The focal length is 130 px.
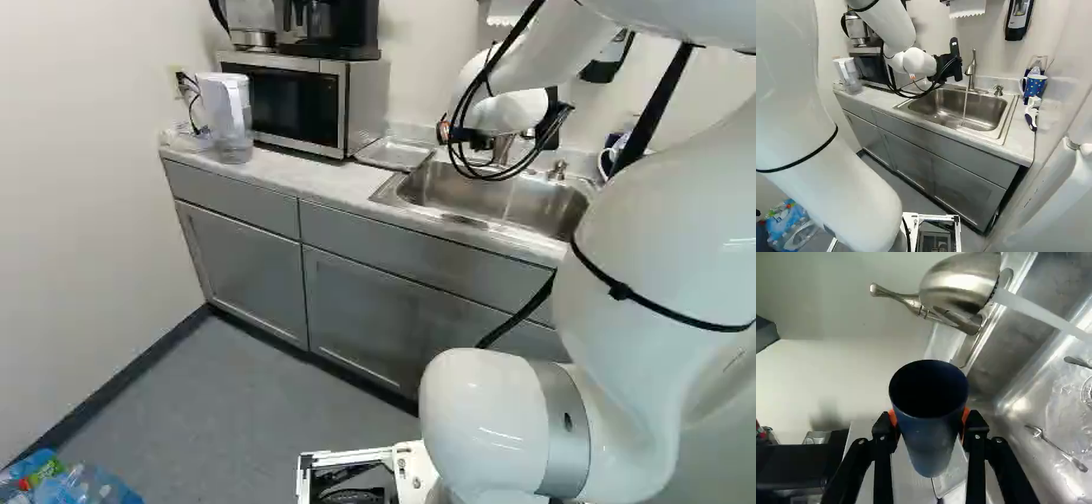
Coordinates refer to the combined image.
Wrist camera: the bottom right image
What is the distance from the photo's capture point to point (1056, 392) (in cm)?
34.1

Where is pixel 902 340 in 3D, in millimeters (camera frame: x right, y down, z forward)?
(-89, -150, 432)

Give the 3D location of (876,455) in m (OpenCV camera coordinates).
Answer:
(-0.044, 0.061, 0.107)

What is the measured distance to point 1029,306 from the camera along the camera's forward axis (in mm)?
121

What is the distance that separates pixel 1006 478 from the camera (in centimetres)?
9.3

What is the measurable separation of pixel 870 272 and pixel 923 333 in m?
0.208

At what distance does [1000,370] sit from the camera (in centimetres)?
38.8

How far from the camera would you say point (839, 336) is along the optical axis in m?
0.380

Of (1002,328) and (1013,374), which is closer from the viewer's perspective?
(1002,328)

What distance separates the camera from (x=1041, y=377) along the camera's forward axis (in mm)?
372

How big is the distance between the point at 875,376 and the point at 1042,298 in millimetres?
541

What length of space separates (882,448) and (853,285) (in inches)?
15.71

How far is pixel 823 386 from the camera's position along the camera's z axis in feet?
1.544

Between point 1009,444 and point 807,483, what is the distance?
0.637 meters

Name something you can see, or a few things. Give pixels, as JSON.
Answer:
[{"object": "dark blue cup", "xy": [931, 446]}]

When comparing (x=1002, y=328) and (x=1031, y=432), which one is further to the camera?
(x=1031, y=432)

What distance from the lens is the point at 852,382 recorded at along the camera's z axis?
48.8 centimetres

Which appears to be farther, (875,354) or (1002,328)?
(875,354)
